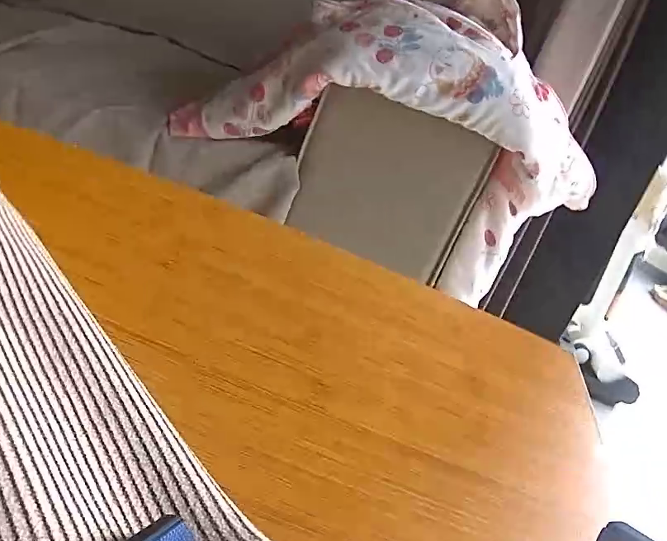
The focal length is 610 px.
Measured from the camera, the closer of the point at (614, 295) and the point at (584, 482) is the point at (584, 482).
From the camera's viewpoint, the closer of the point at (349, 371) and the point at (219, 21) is the point at (349, 371).
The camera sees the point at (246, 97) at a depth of 79.1 cm.
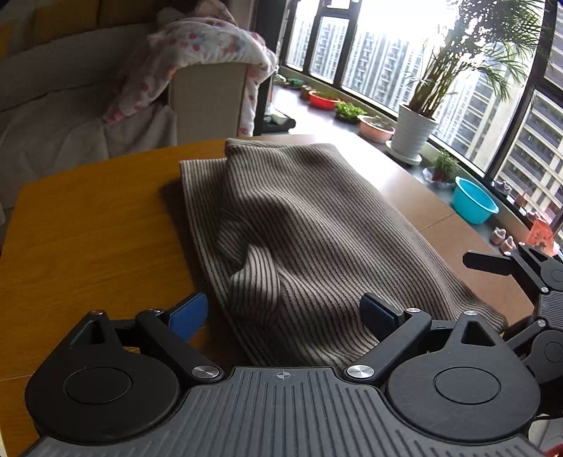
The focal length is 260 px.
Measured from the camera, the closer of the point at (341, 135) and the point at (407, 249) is the point at (407, 249).
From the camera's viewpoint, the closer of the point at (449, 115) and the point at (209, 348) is the point at (209, 348).
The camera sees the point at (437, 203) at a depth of 37.0 cm.
